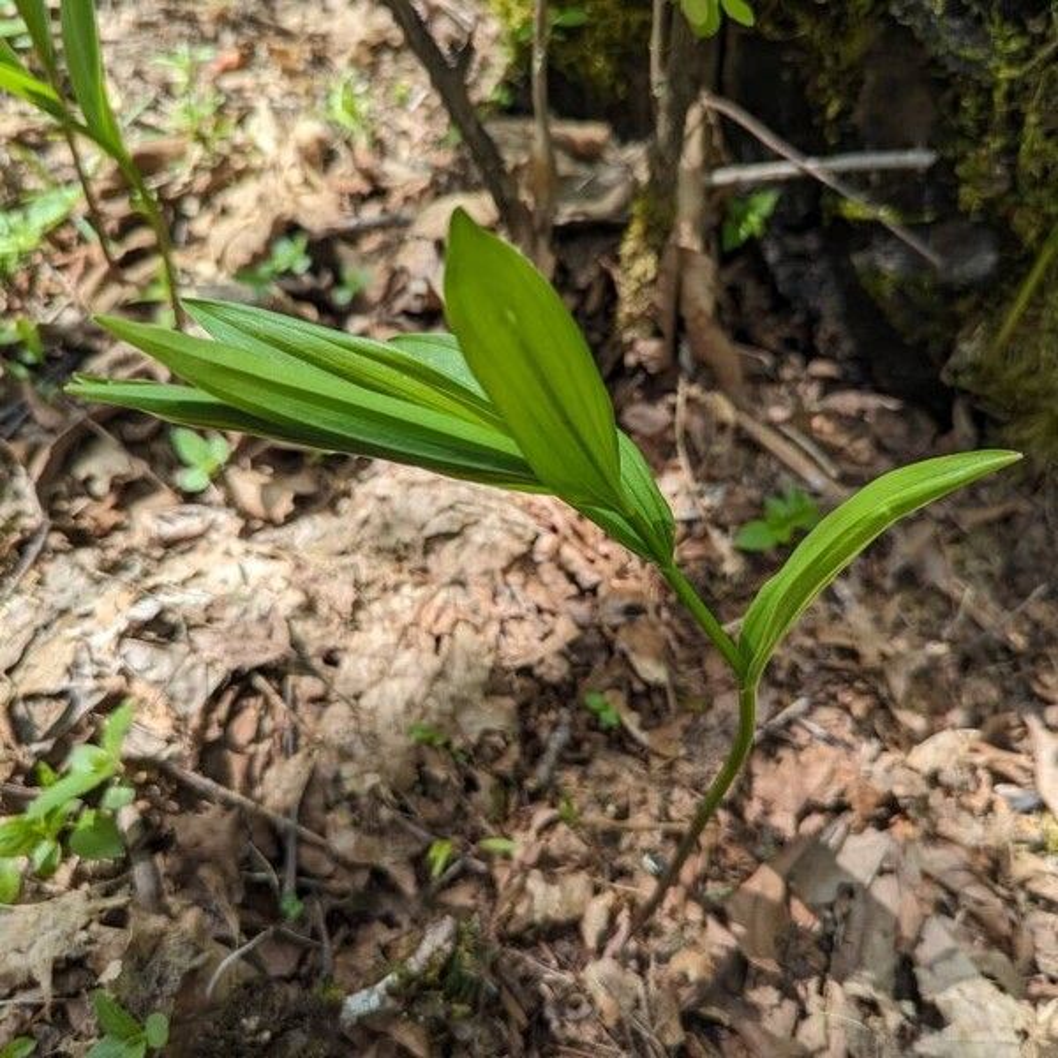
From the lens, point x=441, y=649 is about 0.45 m away.
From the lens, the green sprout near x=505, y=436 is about 0.30 m away.
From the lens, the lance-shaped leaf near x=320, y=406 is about 0.29 m away.
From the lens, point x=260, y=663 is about 0.43 m away.
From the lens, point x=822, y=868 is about 0.42 m away.
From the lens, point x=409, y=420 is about 0.30 m away.
